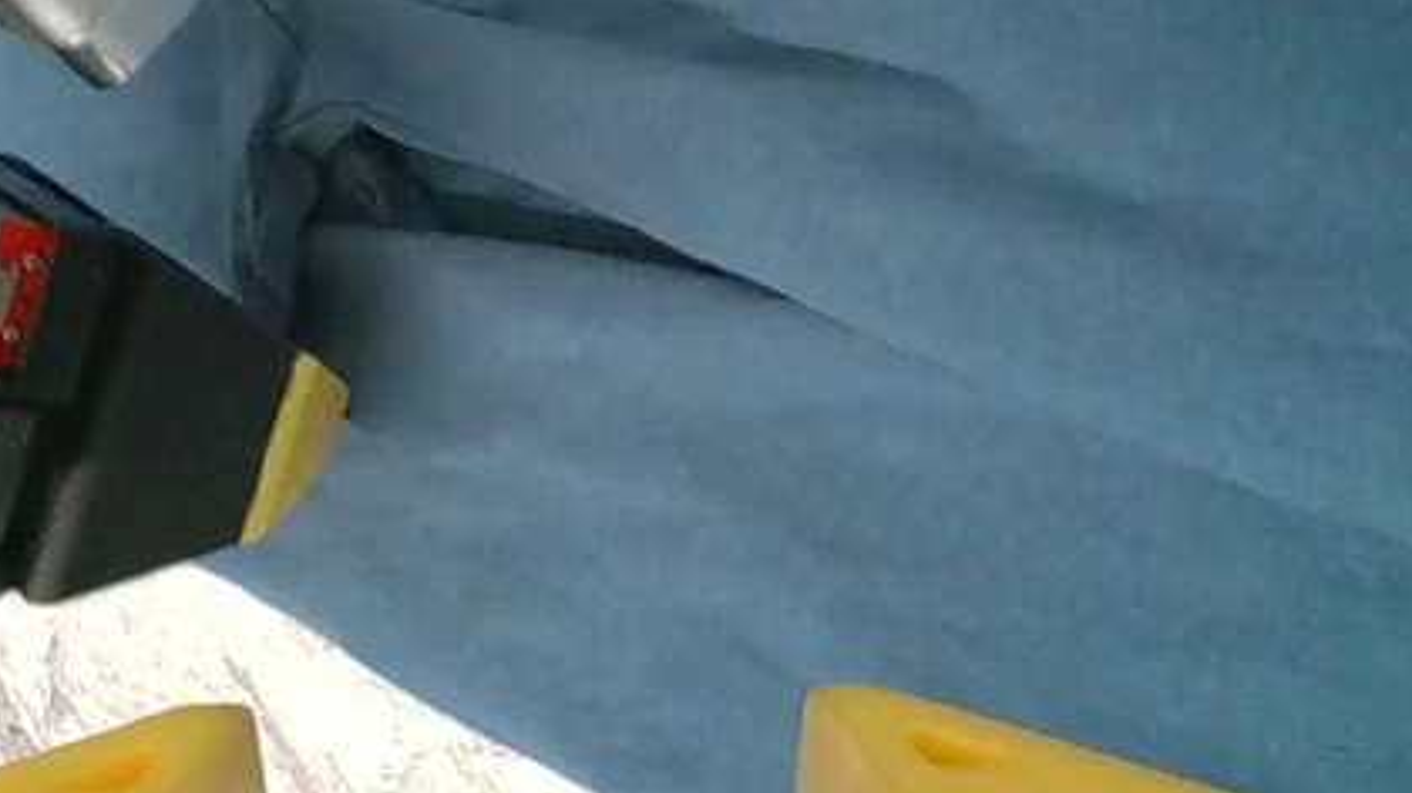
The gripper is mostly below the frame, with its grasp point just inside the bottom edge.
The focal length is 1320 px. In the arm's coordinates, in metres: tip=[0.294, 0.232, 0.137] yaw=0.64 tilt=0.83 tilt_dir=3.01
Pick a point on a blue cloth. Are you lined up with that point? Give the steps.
Blue cloth: at (889, 92)
Going straight down, the gripper lands at: (1048, 566)
Error right in the image ≈ -0.019 m
Error up in the image ≈ 0.072 m
Image right, in the arm's axes = (cos(yaw), sin(yaw)) = (cos(0.64), sin(0.64)) = (0.802, 0.597)
Image up, in the arm's axes = (-sin(yaw), cos(yaw)) = (-0.597, 0.802)
Move = error right · image right + error up · image up = -0.019 · (0.802, 0.597) + 0.072 · (-0.597, 0.802) = (-0.058, 0.046) m
New position = tip + move = (0.294, 0.232) + (-0.058, 0.046) = (0.236, 0.278) m
Length of the move = √((-0.058)² + 0.046²) = 0.074 m
Lined up (within 0.02 m)? 0.074 ≥ 0.02, so no
